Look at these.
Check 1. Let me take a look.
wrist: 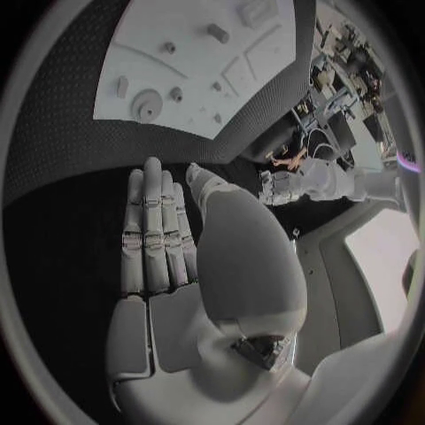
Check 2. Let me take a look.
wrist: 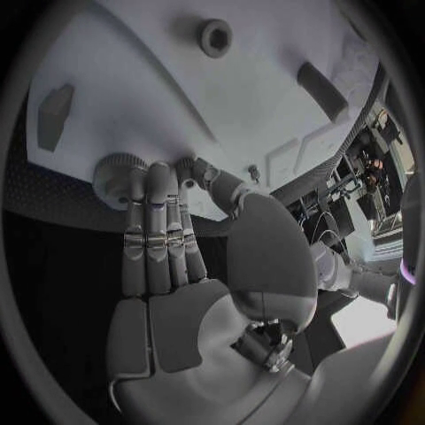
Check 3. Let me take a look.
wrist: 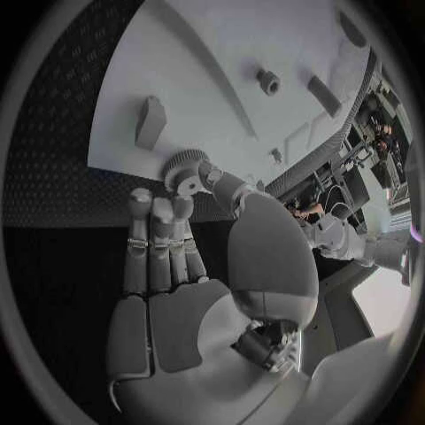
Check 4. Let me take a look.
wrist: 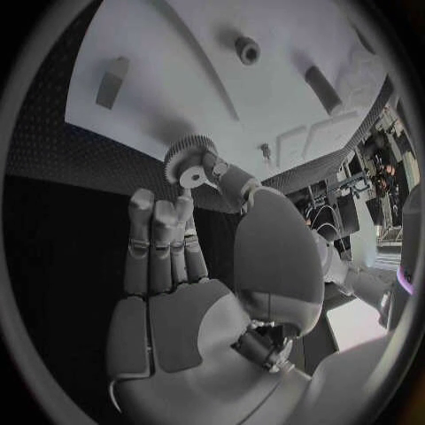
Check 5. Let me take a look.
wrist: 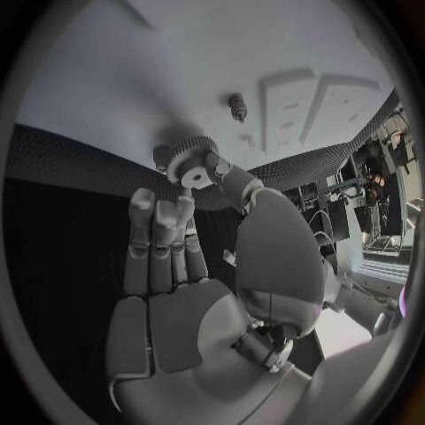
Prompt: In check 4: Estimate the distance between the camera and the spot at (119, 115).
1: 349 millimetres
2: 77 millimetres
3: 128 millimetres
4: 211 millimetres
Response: 2

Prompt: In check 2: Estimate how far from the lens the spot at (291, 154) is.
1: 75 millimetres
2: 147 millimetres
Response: 2

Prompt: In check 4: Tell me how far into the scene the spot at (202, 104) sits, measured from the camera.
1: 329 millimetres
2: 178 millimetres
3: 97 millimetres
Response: 3

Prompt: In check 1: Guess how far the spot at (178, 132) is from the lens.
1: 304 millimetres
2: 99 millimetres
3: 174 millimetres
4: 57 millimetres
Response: 1

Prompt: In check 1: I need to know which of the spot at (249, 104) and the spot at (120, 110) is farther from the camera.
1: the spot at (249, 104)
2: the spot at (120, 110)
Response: 1

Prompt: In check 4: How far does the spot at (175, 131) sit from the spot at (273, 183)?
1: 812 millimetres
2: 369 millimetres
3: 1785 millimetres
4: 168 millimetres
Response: 2

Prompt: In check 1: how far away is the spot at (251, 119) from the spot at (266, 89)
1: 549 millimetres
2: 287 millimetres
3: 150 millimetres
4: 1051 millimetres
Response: 3

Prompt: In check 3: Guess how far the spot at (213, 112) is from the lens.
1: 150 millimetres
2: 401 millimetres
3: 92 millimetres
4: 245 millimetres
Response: 3

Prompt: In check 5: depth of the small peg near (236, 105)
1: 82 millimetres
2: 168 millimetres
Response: 1

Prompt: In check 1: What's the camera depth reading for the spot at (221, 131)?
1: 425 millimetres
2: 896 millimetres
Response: 1

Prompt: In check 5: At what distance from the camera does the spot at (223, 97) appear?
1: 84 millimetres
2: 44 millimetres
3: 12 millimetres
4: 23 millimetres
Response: 1

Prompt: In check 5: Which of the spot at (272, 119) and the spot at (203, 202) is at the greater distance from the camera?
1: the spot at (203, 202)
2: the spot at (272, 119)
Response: 1

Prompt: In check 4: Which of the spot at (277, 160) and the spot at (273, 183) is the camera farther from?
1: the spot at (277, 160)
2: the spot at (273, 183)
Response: 2

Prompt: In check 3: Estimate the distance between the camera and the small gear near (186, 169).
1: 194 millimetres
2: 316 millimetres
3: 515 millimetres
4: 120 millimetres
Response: 4

